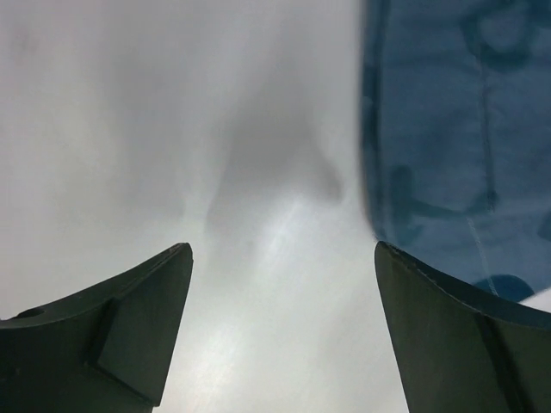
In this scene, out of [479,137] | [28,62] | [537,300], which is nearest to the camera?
[28,62]

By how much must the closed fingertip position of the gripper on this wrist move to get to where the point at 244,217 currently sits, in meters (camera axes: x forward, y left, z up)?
(0.015, 0.018, 0.014)

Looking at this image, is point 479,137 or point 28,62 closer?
point 28,62

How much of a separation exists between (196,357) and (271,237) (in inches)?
3.65

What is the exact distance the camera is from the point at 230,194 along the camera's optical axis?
157mm

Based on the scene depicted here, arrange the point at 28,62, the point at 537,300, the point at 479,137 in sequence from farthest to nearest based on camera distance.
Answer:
1. the point at 537,300
2. the point at 479,137
3. the point at 28,62

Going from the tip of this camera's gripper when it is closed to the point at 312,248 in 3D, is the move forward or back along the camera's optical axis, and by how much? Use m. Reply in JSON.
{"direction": "forward", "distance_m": 0.029}

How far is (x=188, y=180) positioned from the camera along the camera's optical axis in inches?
5.96

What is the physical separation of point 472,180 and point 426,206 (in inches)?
1.03

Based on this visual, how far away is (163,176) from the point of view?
14.9cm

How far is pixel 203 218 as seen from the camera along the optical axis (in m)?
0.161

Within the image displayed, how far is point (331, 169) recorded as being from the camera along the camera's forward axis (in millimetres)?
160

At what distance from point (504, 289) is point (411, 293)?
0.151 metres

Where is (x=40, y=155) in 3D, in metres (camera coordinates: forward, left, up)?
(0.137, 0.099, 0.021)

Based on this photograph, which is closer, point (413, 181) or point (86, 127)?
point (86, 127)

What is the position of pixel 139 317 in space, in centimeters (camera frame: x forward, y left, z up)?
(9.7, 4.1, -3.2)

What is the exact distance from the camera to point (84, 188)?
0.146 metres

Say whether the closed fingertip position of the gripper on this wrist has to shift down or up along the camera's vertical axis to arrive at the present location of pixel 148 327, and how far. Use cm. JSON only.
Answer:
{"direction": "down", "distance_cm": 1.8}

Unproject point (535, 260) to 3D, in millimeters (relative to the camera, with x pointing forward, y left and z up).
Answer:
(207, -160, -33)

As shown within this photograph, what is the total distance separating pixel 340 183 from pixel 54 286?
0.492 feet

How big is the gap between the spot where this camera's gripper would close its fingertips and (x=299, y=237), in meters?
0.027

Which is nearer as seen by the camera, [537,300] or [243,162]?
[243,162]

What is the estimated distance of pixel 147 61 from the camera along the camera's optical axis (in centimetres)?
12.8

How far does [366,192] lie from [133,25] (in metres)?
0.123

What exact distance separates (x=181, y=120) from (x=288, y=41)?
5.4 cm

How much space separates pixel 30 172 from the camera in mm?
140

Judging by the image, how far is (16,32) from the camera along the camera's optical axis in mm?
118
